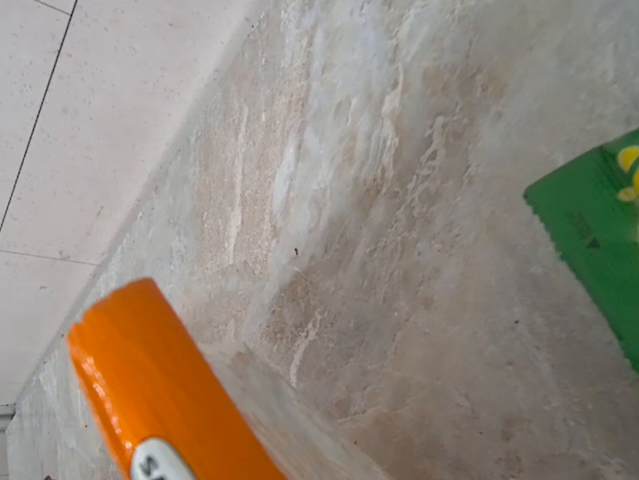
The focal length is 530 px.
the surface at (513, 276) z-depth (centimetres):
16.6
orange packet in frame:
Y
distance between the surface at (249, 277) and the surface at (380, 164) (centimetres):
9.9
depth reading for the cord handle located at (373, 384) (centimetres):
not in this picture
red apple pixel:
not in view
